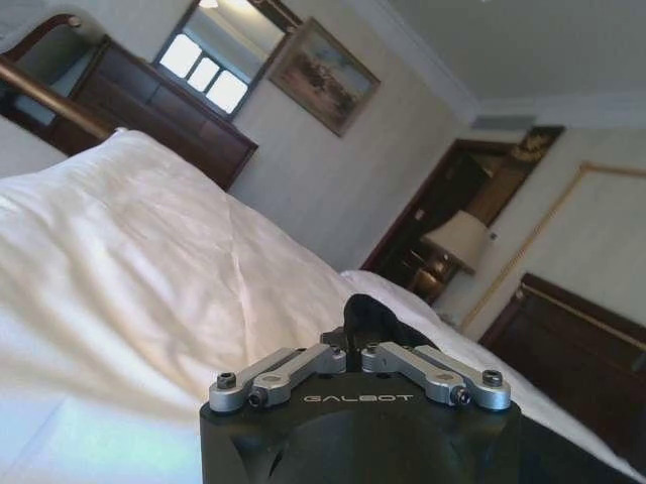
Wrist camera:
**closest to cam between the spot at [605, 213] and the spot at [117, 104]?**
The spot at [605, 213].

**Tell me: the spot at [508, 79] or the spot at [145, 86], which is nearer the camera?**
The spot at [145, 86].

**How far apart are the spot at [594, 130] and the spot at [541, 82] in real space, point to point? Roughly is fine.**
0.6 m.

